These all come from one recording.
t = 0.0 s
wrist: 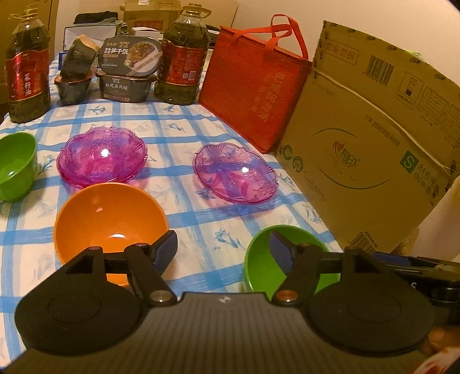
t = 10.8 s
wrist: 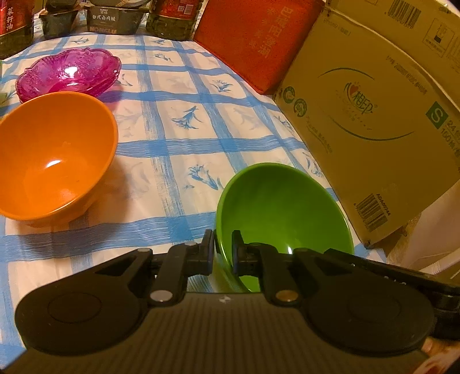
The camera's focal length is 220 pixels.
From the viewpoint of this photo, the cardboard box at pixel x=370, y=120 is 278 mm away.
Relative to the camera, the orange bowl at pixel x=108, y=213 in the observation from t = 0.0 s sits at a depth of 279 mm.
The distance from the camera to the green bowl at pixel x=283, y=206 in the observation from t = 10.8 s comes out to 226 mm.
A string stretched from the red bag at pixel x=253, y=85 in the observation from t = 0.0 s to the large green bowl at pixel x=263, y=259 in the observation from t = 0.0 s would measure 444 mm.
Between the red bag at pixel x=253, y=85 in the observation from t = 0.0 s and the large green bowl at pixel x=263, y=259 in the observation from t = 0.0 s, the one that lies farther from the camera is the red bag.
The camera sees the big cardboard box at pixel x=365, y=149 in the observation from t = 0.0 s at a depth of 339 mm.
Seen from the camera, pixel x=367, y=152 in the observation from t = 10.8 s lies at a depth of 294 mm.
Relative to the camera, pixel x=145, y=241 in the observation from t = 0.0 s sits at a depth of 283 mm.
